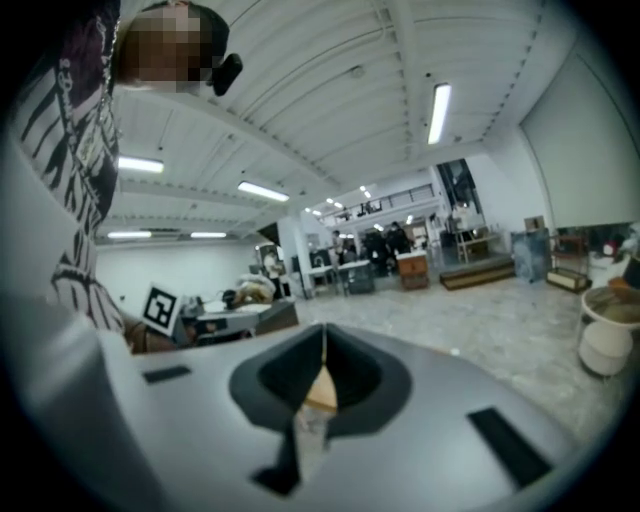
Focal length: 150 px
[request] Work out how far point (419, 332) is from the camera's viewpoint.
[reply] About 150.0 centimeters.
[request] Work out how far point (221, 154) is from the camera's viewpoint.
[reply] About 176.5 centimeters.
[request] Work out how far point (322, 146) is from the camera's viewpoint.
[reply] About 223.2 centimeters.
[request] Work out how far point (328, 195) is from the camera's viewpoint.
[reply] About 396.8 centimeters.
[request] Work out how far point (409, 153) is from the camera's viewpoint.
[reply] About 266.1 centimeters.
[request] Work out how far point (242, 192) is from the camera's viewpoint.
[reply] About 308.1 centimeters.
